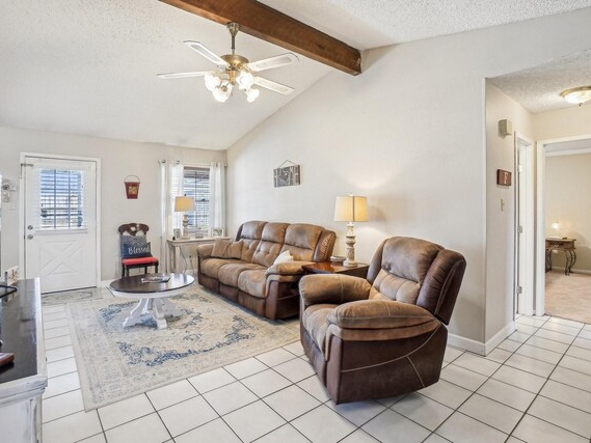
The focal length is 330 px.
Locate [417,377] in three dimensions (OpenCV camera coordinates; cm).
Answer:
(77, 99, 214)

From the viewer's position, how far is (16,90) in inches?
142

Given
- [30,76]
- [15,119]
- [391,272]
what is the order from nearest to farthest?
[391,272] < [30,76] < [15,119]

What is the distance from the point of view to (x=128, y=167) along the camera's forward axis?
5.31 metres

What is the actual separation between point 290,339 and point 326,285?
0.85 meters

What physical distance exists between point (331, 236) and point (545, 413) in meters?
2.44

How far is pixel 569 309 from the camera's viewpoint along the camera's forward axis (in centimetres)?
416

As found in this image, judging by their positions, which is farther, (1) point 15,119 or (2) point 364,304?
(1) point 15,119

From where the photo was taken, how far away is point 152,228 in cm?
556

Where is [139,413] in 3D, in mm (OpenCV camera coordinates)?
(-965, 1187, 2031)

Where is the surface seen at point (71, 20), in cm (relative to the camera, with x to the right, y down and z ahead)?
(-190, -171, 276)

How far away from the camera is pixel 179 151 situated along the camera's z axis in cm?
580

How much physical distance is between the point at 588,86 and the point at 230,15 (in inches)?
126

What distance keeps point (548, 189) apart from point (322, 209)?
532 cm

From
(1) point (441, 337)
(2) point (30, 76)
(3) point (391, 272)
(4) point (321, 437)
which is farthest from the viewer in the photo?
(2) point (30, 76)

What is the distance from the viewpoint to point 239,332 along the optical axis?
3.30m

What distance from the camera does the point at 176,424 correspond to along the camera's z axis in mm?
1933

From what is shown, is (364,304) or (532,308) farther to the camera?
(532,308)

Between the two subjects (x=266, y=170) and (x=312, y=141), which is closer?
(x=312, y=141)

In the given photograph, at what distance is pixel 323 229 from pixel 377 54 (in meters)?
2.08

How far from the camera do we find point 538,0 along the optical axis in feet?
7.71

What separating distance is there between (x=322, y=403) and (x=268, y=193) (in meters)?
3.61

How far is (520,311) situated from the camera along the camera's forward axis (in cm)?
402
